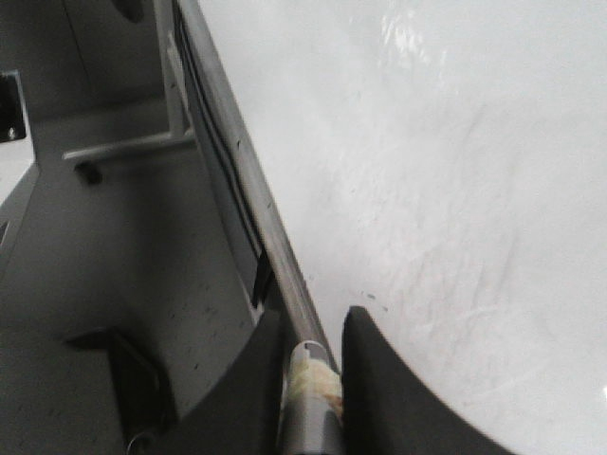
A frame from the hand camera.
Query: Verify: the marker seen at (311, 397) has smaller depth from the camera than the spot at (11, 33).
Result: yes
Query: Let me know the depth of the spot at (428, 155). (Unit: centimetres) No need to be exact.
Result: 28 centimetres from the camera.
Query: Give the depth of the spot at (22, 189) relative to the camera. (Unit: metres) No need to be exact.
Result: Somewhere near 0.45 metres.
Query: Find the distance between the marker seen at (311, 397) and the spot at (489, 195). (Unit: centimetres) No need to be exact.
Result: approx 20 centimetres
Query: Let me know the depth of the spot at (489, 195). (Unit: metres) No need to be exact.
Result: Estimated at 0.26 metres.
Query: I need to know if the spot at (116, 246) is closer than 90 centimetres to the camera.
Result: no
